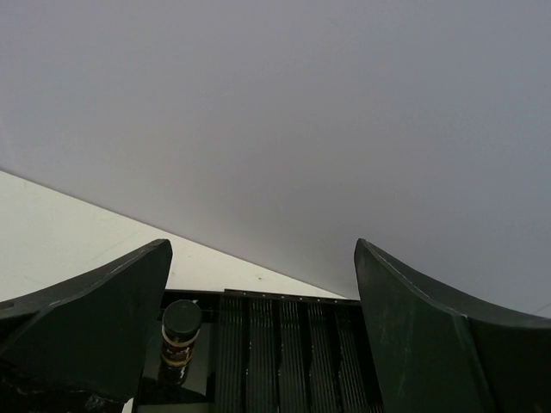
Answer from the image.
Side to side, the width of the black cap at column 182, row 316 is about 3.9 centimetres.
